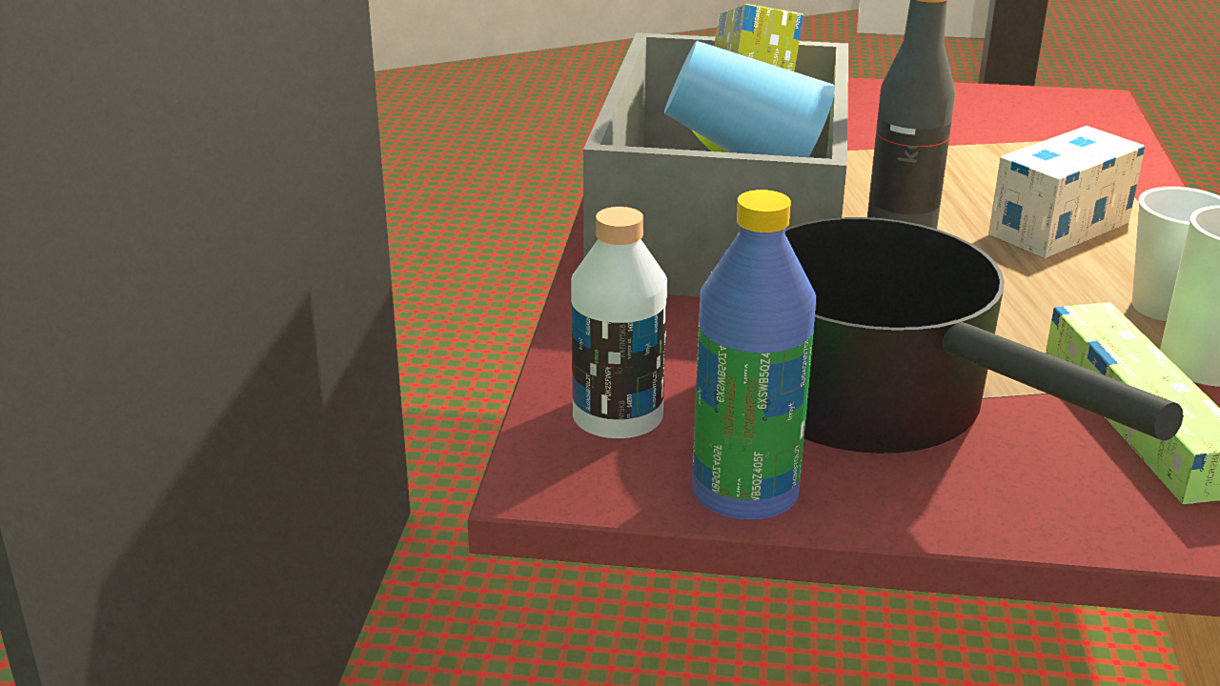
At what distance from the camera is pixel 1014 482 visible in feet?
2.930

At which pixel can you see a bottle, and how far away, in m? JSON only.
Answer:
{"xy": [619, 331], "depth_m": 0.894}

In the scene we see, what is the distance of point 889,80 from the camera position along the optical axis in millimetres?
1122

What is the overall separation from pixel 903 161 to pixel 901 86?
0.203 feet

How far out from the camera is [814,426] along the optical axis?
3.034 ft

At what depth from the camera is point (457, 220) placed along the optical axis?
2851mm

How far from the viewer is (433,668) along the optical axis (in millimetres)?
1710

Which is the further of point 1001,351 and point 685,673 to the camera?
point 685,673

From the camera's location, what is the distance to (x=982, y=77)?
133.48 inches

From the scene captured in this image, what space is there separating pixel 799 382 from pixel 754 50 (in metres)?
0.470

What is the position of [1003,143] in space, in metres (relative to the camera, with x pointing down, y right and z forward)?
(-0.202, 0.397, 1.404)

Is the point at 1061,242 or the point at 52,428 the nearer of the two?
the point at 52,428

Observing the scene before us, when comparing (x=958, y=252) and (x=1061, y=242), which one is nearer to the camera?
(x=958, y=252)

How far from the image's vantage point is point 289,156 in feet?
4.555

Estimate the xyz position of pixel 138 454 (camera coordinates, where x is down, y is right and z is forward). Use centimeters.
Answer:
(8.8, -37.1, 109.3)

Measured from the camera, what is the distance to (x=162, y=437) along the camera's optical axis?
1.135 m

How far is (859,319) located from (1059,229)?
235mm

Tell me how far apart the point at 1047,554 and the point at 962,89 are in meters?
0.838
